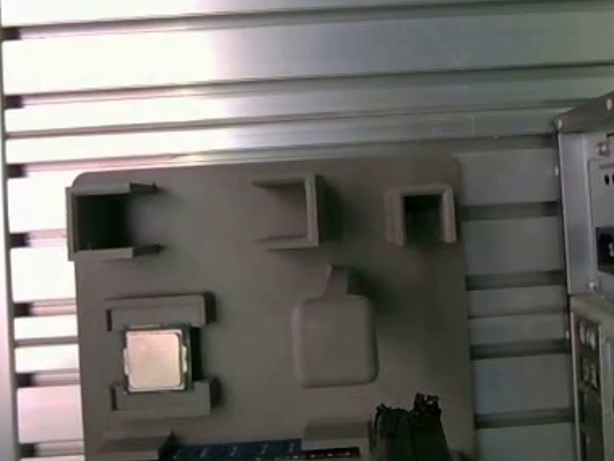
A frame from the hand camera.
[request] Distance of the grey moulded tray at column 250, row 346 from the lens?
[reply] 371 mm.
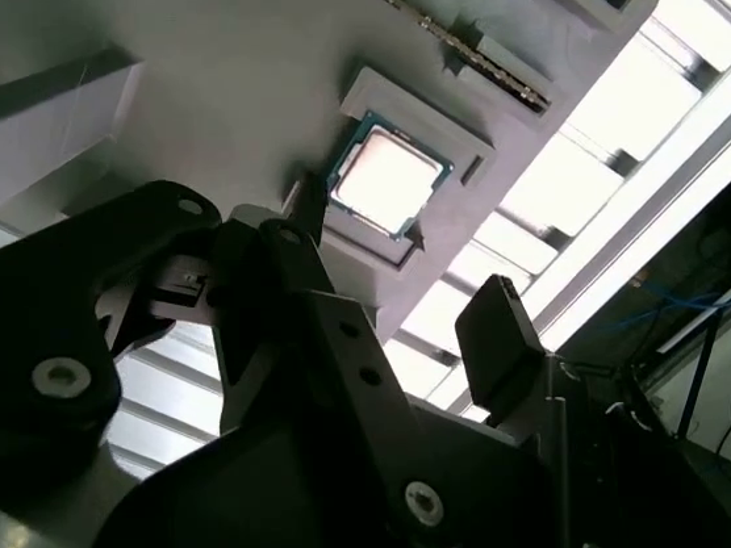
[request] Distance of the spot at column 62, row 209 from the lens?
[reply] 217 mm.
